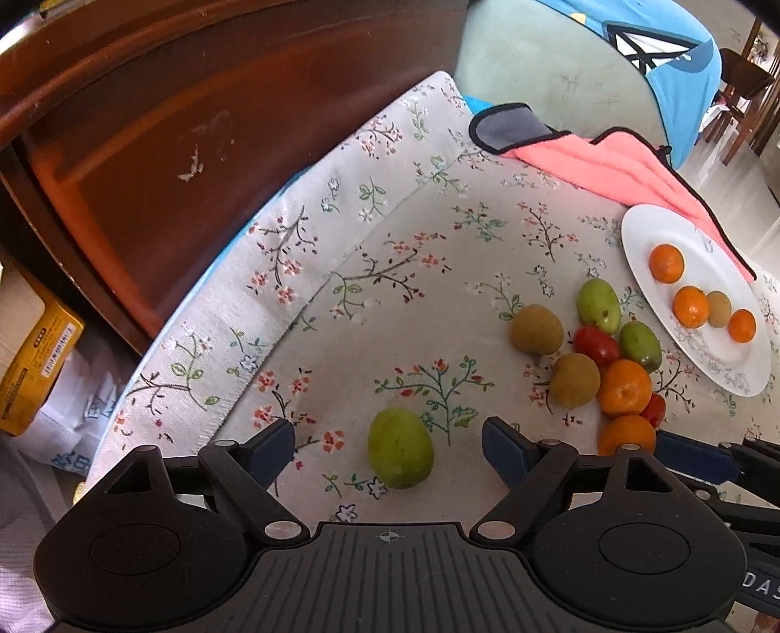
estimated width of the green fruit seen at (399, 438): 2.7 cm
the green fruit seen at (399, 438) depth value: 14.7 cm
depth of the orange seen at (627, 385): 16.4 cm
